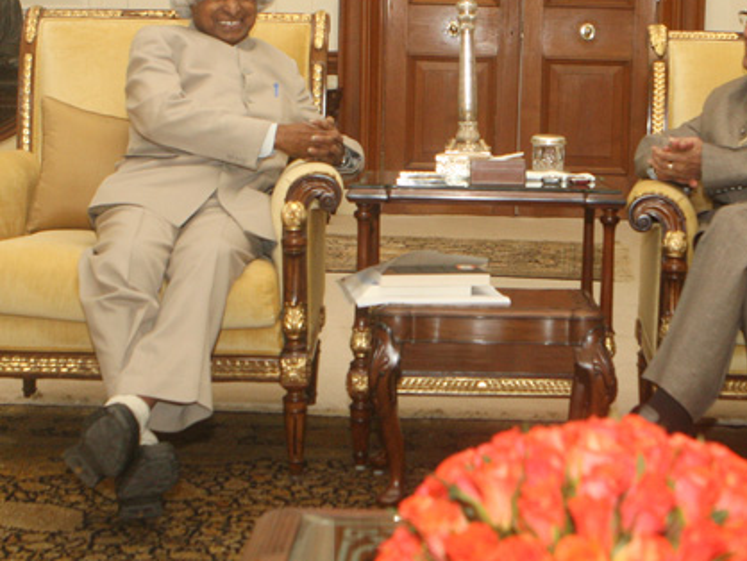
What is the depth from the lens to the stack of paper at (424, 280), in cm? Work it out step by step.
Edge pixels: (339, 280), (490, 278)
True size across the line of sight ≈ 30.0 cm
Size in the image = √((490 - 339)² + (280 - 278)²) = 151 px
Focal length ≈ 1170 px
Depth = focal length · true size / size in the image = 1170 · 30.0 / 151 = 232.5 cm
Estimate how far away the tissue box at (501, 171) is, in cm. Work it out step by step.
Edge pixels: (470, 171), (525, 171)
True size across the line of sight ≈ 13.1 cm
Size in the image = 525 - 470 = 55 px
Depth = focal length · true size / size in the image = 1170 · 13.1 / 55 = 278.7 cm
